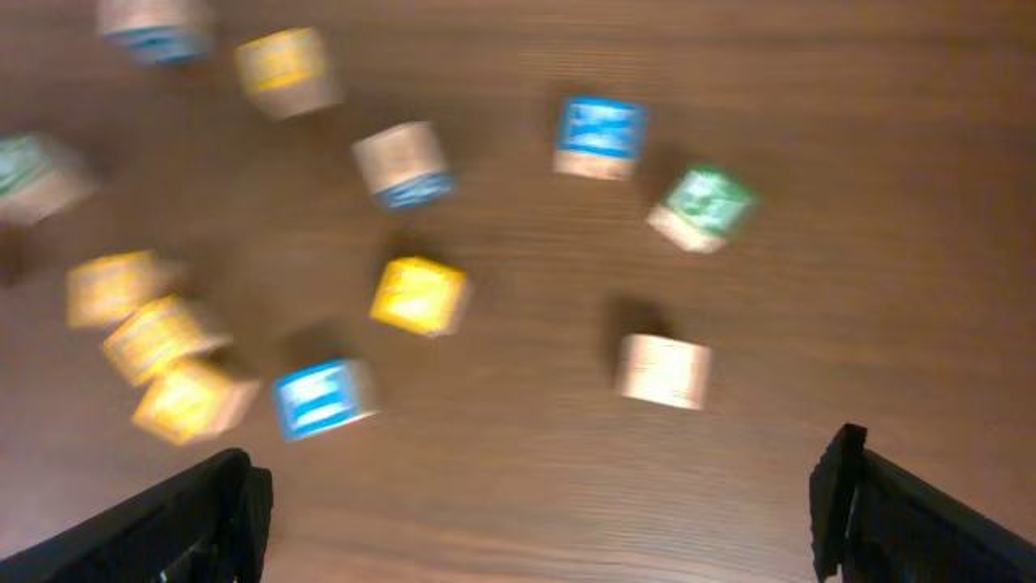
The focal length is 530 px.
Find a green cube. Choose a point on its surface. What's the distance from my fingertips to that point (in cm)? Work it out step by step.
Where the fingertips would meet: pixel (512, 483), depth ≈ 9.5 cm
Green cube: pixel (703, 209), depth ≈ 26.4 cm
Ahead = object depth - fingertip depth = 26.4 - 9.5 = 16.9 cm
Right of the fingertips ≈ 9.6 cm
Down from the fingertips ≈ -7.5 cm
Total distance = √(ahead² + right² + down²) = √(16.9² + 9.6² + (-7.5)²) = 20.8 cm
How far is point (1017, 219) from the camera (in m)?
0.288
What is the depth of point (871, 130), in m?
0.300
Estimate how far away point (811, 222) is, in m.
0.292
